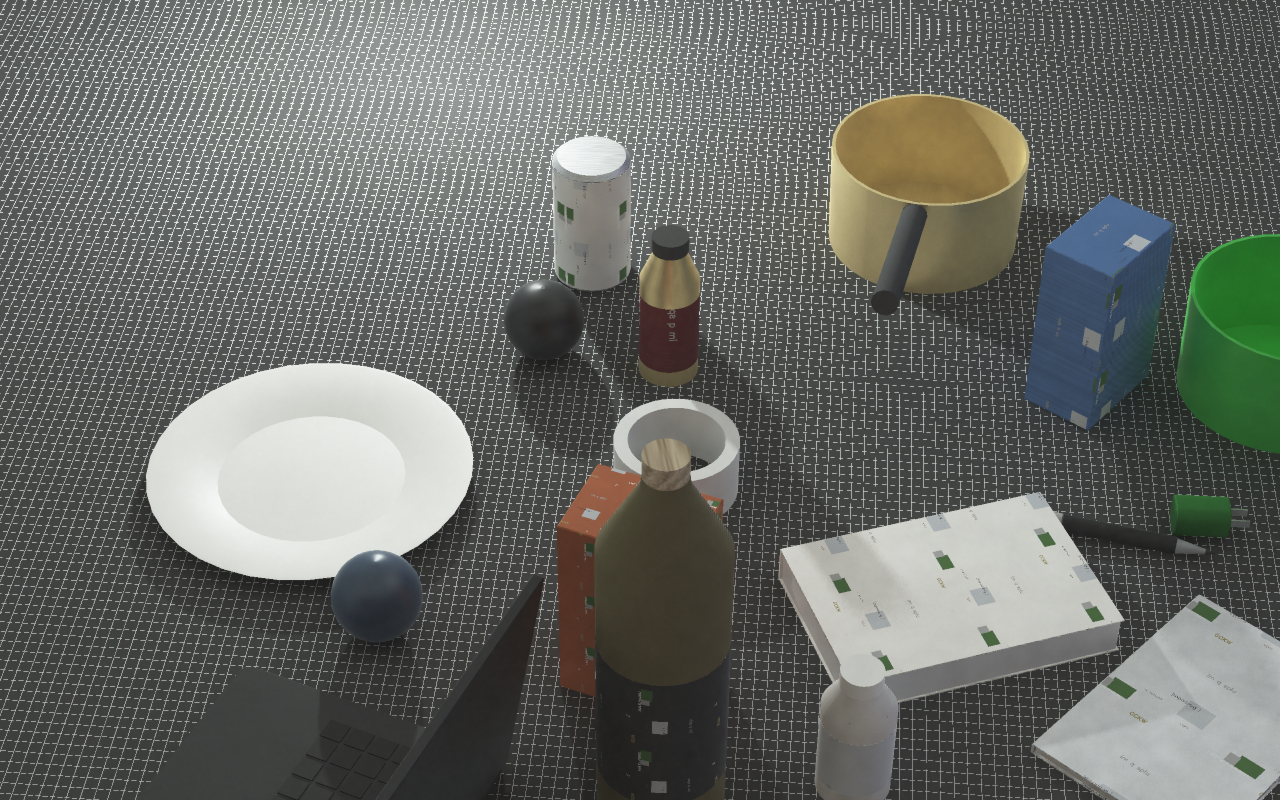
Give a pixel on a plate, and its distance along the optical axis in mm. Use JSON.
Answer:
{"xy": [308, 470], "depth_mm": 1922}

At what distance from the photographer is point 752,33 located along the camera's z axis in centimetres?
242.8

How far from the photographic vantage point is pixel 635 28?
2.433 meters

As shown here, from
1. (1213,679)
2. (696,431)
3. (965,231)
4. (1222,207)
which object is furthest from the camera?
(1222,207)

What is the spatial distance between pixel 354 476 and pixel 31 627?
0.905 feet

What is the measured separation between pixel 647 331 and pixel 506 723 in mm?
450

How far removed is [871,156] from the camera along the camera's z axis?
7.205 feet

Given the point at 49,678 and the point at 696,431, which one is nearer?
the point at 49,678

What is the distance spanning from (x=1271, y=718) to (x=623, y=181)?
692 mm

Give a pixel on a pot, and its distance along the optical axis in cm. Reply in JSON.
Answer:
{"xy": [925, 169], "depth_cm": 221.8}

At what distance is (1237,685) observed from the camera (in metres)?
1.745

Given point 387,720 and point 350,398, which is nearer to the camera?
point 387,720

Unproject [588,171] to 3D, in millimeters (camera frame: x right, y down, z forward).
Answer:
(-43, -190, 2031)

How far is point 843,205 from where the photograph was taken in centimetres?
210.2

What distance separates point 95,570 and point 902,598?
1.983 ft

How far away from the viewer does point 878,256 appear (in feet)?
6.879

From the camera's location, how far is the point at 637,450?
1.924 metres

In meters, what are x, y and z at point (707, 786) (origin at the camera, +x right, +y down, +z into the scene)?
(0.045, 0.257, 1.624)

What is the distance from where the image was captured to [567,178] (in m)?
2.032
